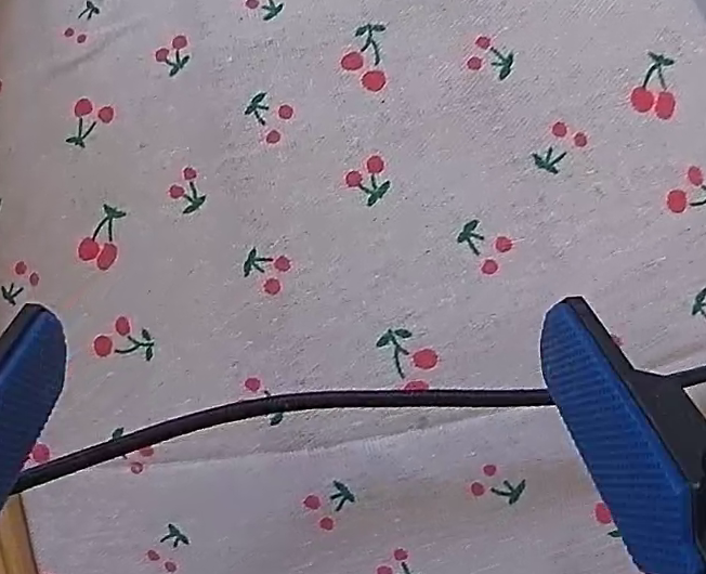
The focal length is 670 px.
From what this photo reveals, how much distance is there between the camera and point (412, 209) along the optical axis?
0.163m

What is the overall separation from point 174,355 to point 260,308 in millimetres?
26

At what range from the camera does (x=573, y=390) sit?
0.105 metres

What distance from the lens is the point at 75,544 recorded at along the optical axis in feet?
0.562

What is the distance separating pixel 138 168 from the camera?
0.175 metres

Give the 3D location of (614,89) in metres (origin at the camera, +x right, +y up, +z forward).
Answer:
(0.067, 0.047, 0.156)

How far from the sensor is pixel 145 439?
6.68 inches

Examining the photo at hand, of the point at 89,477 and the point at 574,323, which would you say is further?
the point at 89,477

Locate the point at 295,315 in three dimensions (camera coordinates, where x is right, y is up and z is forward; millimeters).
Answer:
(-14, -7, 166)

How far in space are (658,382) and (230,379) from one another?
108 mm

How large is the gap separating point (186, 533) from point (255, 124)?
11.1 centimetres

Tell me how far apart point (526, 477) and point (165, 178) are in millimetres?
121

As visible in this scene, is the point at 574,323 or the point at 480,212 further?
the point at 480,212

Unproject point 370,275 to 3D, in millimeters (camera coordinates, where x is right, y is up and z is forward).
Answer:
(4, 3, 164)

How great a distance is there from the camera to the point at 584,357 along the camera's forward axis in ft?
0.332

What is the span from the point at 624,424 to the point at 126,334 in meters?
0.130

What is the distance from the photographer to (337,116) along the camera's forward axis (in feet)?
0.548

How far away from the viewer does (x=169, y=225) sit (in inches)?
6.79

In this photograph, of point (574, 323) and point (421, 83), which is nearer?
point (574, 323)

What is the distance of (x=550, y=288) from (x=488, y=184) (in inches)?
1.17

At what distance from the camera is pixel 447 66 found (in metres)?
0.163
